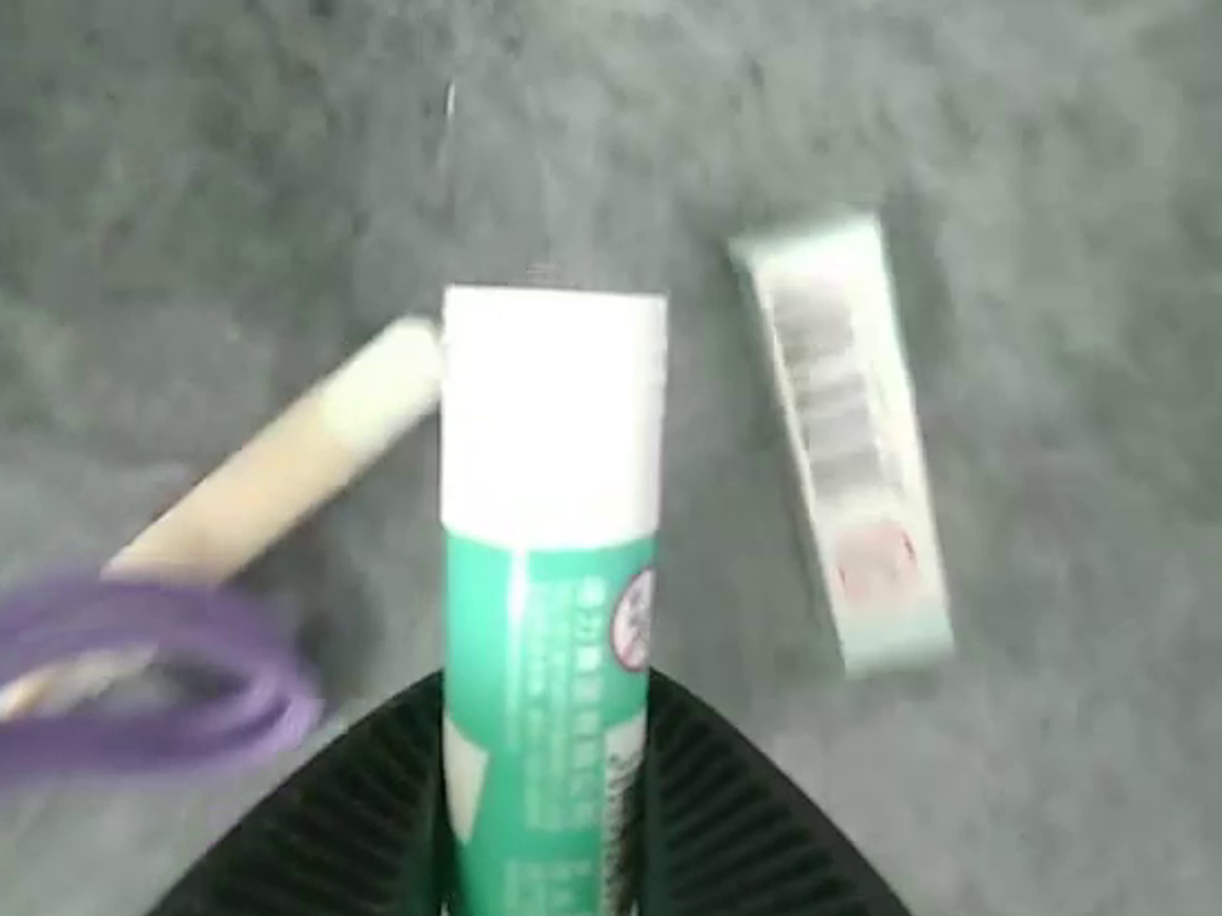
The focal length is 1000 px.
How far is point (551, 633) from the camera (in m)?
0.10
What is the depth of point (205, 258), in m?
0.13
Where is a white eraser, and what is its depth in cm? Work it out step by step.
Pixel: (846, 466)
Edge pixels: (793, 458), (918, 427)
Apparent size = sqrt((918 - 793)**2 + (458 - 427)**2) = 129 px
Real size ~ 1.7 cm
Distance from the camera = focal length * real size / apparent size = 1000 * 1.7 / 129 = 13.2 cm
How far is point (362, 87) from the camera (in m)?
0.12
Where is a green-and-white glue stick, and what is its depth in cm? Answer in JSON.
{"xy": [548, 588], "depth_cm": 9.8}
